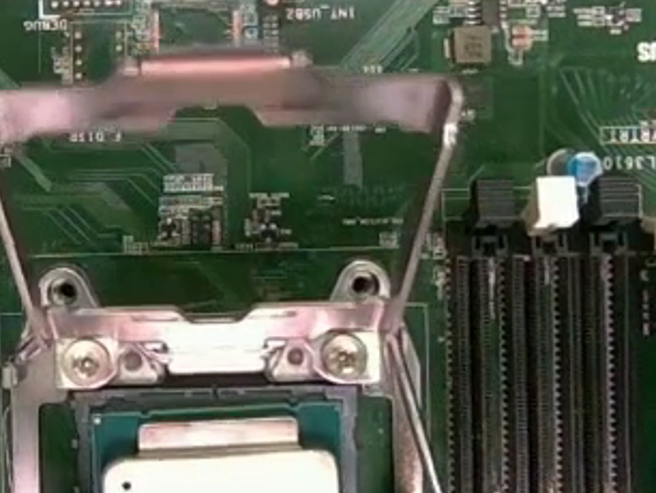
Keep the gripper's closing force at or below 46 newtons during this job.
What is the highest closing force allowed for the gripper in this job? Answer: The highest closing force allowed is 46 newtons.
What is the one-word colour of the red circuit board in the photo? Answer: Green
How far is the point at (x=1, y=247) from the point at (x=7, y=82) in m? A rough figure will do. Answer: It's about 0.03 m.
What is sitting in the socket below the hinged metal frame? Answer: A processor chip
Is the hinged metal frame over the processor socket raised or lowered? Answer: Raised open
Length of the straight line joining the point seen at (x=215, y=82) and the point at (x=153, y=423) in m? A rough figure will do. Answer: Somewhere around 0.06 m.
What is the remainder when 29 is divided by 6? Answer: Five
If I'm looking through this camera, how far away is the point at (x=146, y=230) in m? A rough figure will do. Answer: That's 0.16 m.
